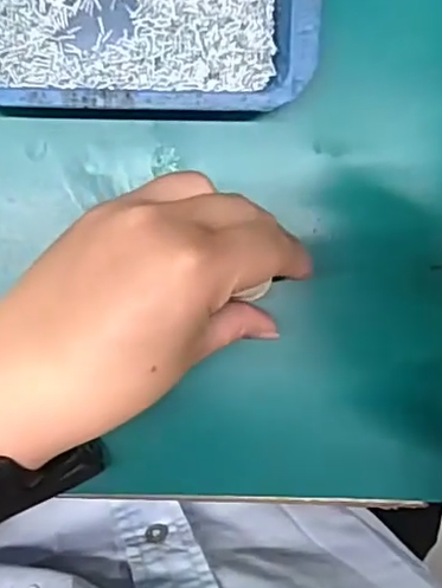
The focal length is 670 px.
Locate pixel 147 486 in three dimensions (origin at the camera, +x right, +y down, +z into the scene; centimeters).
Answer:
(-4.3, 11.1, 37.5)

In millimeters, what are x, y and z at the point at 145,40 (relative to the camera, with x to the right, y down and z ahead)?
(-34, -111, 294)

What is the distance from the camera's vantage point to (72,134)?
299 mm

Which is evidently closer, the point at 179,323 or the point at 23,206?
the point at 179,323

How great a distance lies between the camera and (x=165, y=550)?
12.15 inches

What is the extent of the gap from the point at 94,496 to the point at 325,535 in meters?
0.123

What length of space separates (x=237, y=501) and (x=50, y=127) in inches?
8.59

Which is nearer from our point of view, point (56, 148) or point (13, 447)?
point (13, 447)

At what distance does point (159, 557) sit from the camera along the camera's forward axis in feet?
0.995

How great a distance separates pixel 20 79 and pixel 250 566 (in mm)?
238

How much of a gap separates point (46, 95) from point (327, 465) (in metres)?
0.251

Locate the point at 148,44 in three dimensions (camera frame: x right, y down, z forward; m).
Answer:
(-0.032, -0.109, 0.294)

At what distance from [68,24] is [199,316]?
0.496 feet

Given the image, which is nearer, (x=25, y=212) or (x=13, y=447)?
(x=13, y=447)

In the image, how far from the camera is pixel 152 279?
223 millimetres

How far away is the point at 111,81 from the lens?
0.289m

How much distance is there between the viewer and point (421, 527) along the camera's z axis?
0.545m

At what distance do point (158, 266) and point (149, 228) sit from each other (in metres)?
0.015

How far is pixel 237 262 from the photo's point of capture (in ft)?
0.776

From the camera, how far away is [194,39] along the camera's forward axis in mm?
294

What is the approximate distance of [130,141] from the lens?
30.1cm
